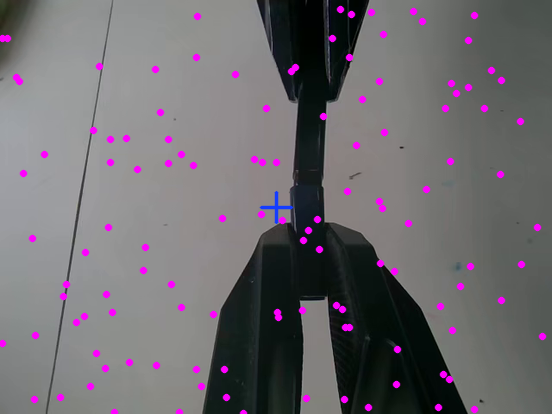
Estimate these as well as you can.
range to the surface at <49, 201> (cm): 23.0
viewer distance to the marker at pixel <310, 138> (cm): 10.0
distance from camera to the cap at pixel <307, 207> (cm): 9.7
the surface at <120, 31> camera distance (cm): 28.5
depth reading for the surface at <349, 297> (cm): 6.8
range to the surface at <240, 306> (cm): 6.8
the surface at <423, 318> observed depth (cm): 6.6
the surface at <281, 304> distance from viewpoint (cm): 6.5
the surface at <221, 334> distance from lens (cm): 6.4
